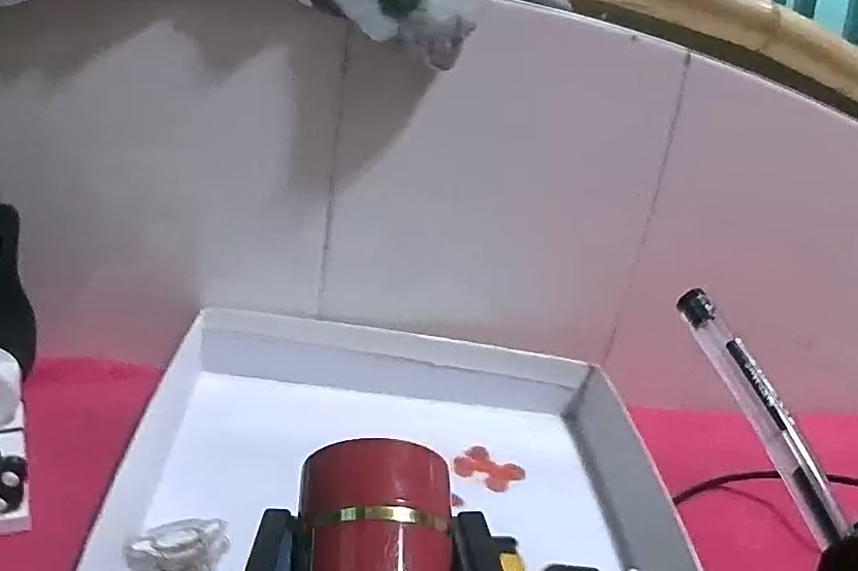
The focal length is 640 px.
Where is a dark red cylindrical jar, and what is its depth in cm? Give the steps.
Position in the image: (374, 564)
Endpoints: (307, 562), (453, 562)
Size in the image = 453 - 307 = 146 px
True size ~ 2.4 cm
Distance = focal length * true size / size in the image = 640 * 2.4 / 146 = 10.5 cm
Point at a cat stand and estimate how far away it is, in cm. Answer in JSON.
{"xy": [3, 280], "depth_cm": 28.5}
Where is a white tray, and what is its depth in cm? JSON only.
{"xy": [626, 447], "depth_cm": 33.6}
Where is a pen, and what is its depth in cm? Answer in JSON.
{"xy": [760, 398], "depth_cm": 12.4}
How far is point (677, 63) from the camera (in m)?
0.307
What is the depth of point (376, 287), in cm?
37.2
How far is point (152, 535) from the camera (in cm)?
25.8
